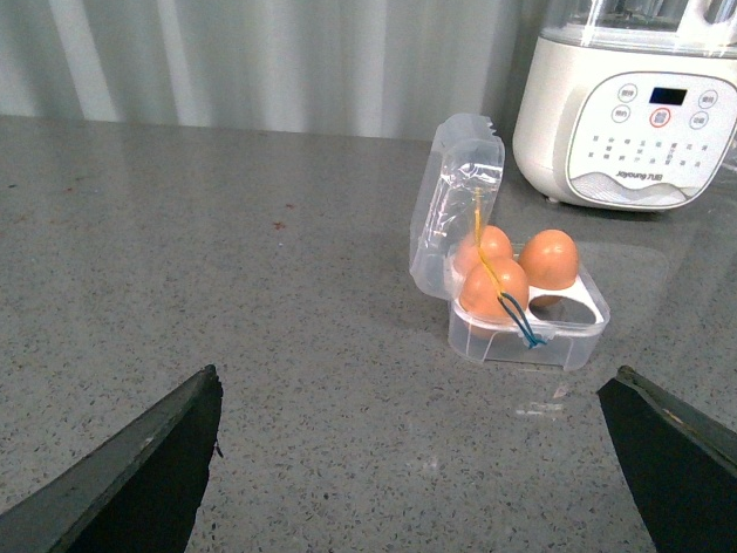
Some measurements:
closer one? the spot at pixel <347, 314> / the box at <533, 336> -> The box at <533, 336> is closer to the camera.
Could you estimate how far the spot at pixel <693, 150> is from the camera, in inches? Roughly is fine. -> The camera is 18 inches from the spot at pixel <693, 150>.
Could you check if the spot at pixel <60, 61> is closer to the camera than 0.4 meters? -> no
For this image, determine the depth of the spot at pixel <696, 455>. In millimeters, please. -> That's 75 millimeters.
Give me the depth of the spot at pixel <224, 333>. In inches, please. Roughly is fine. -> It's roughly 12 inches from the lens.
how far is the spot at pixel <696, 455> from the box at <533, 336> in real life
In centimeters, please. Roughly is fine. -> roughly 20 centimeters
